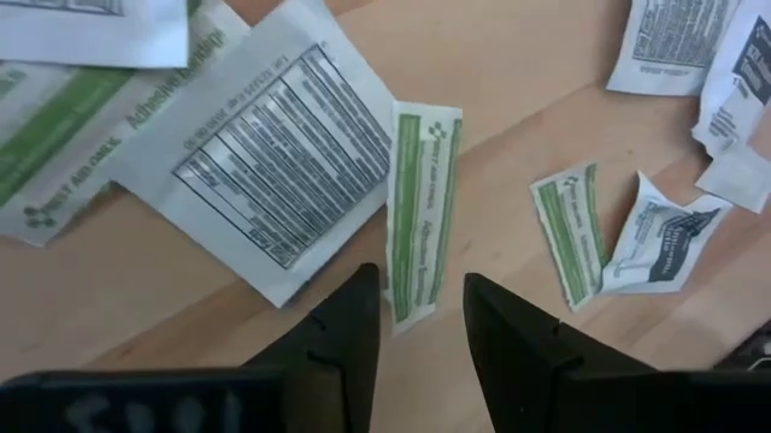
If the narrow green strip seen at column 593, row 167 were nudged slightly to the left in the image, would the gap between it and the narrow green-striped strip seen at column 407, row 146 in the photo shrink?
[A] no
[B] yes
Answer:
B
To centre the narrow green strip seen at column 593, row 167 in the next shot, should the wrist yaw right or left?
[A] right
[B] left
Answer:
A
